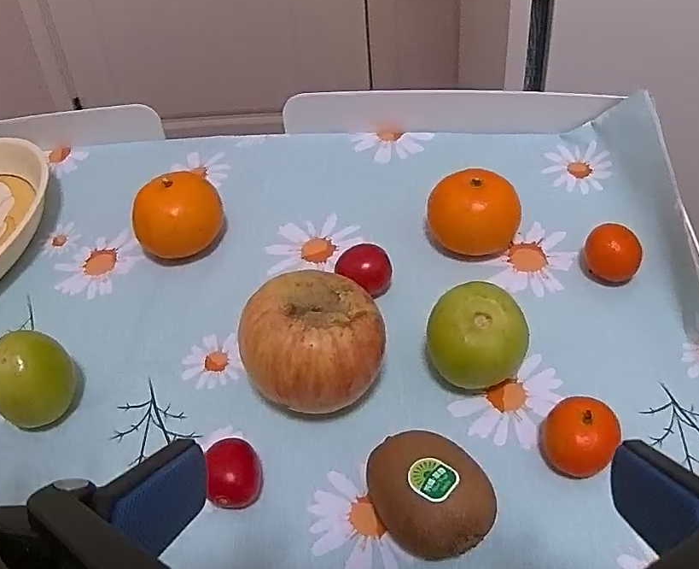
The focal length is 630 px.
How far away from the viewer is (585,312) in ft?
1.166

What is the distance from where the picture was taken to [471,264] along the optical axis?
389mm

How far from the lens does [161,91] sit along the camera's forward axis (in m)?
1.463

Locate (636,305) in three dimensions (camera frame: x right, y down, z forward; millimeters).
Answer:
(171, 12, 355)

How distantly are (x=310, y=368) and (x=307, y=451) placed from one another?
0.055 metres

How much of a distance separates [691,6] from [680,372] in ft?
1.064

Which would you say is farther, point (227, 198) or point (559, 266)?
point (227, 198)

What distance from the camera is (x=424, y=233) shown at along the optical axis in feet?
1.350

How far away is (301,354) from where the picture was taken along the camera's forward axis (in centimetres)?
28.3

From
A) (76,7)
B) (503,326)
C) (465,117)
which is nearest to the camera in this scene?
(503,326)

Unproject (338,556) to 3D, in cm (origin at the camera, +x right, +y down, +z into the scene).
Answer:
(-0.7, 12.4, 27.4)

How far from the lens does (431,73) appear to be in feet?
4.528

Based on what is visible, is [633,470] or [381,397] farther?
[381,397]

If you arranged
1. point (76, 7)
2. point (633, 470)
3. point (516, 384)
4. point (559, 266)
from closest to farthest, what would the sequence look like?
1. point (633, 470)
2. point (516, 384)
3. point (559, 266)
4. point (76, 7)

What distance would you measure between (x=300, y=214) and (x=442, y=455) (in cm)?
21.8

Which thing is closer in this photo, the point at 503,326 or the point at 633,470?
the point at 633,470

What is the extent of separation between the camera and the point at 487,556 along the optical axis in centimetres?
26.7

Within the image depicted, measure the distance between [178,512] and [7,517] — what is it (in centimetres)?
3.9

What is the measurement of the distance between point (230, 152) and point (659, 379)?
34.8cm

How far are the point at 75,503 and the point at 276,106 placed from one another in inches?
57.97

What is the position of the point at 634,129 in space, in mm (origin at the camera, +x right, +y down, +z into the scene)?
(199, -111, 408)

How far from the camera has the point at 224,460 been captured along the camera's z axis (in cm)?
28.9

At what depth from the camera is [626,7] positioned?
1.486 ft
